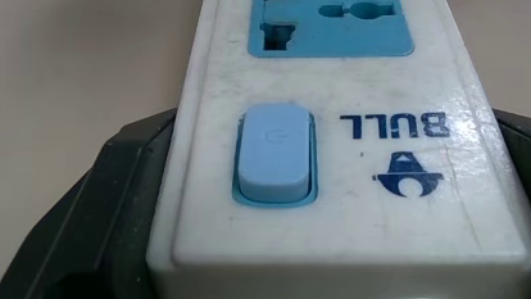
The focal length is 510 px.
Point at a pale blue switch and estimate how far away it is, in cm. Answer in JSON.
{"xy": [273, 148], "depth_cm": 7.6}
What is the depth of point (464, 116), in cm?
8.4
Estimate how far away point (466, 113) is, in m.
0.084
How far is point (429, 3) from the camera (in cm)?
11.1
